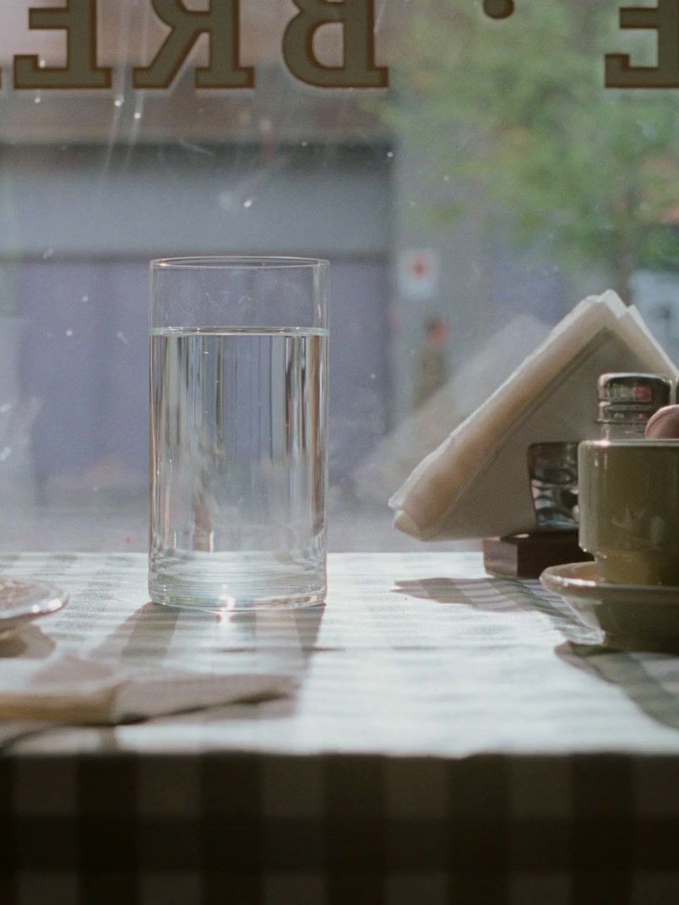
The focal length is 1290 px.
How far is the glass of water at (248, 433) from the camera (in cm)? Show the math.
Endpoints: (239, 257), (237, 611)
True size ≈ 18.9 cm
Size in the image = √((239 − 237)² + (611 − 257)²) = 354 px
Distance from the camera = focal length × true size ÷ size in the image = 1290 × 18.9 ÷ 354 = 68.9 cm
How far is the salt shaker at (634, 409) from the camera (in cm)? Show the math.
Endpoints: (598, 399), (671, 399)
True size ≈ 4.7 cm
Size in the image = 671 − 598 = 73 px
Distance from the camera = focal length × true size ÷ size in the image = 1290 × 4.7 ÷ 73 = 83.1 cm
